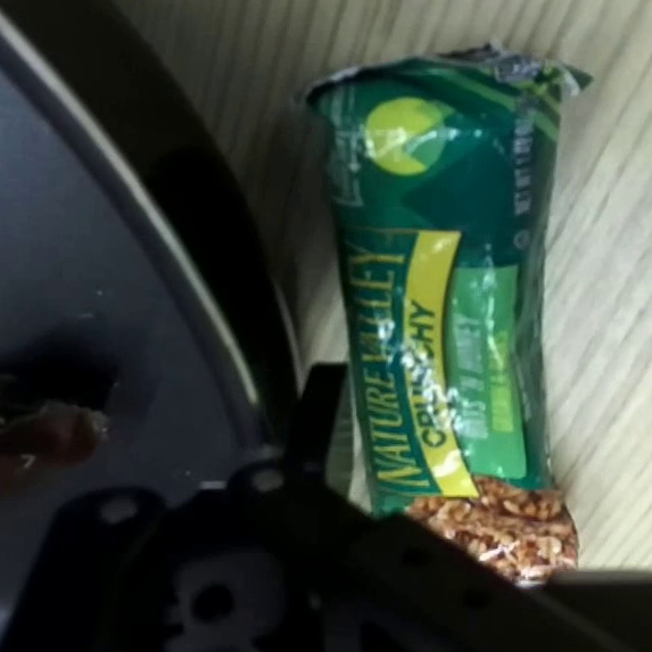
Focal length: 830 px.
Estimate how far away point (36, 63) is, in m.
0.10
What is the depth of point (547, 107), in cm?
14.7
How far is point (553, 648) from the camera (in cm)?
7.7
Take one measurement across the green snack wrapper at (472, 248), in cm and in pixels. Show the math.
Real size ≈ 9.1 cm
Opposite edges: (442, 55), (511, 489)
Size in pixels = sqrt((511 - 442)^2 + (489 - 55)^2) = 439 px
